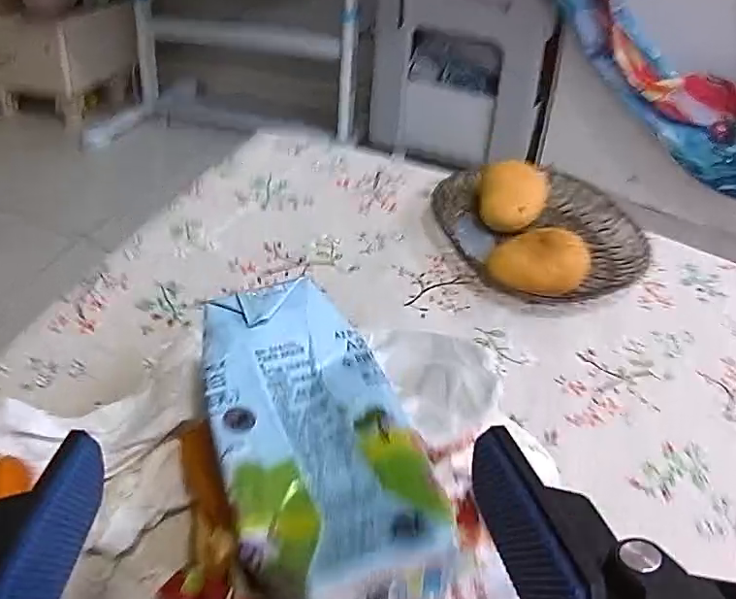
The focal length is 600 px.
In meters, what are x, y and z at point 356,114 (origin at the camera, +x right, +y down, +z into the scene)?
(-0.022, -0.443, 1.385)

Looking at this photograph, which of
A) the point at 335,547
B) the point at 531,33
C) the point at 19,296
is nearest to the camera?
the point at 335,547

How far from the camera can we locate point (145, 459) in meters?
0.23

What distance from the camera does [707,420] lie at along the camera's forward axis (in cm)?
29.3

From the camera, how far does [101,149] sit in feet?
4.46

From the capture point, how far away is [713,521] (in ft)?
0.80

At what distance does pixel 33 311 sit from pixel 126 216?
0.31 meters

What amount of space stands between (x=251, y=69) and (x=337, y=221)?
134.6cm

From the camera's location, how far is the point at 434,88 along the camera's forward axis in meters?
1.21

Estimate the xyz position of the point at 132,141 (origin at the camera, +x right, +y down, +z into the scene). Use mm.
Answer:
(-596, -407, 1402)

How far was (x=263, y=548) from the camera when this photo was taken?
16.0 cm

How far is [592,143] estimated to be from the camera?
45.27 inches

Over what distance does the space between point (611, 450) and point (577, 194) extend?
0.724ft

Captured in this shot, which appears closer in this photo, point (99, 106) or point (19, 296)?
point (19, 296)

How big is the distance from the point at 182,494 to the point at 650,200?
1207mm

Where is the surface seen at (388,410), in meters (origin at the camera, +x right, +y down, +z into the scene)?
(0.007, 0.036, 0.191)

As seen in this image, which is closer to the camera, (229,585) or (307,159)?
(229,585)

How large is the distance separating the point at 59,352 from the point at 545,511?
27.3 cm

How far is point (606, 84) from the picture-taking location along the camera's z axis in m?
1.07

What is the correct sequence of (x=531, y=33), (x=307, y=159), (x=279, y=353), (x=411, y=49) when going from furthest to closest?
1. (x=411, y=49)
2. (x=531, y=33)
3. (x=307, y=159)
4. (x=279, y=353)

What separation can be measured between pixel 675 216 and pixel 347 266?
42.04 inches

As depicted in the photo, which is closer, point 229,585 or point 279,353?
point 229,585

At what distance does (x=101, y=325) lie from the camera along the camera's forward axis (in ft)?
0.99
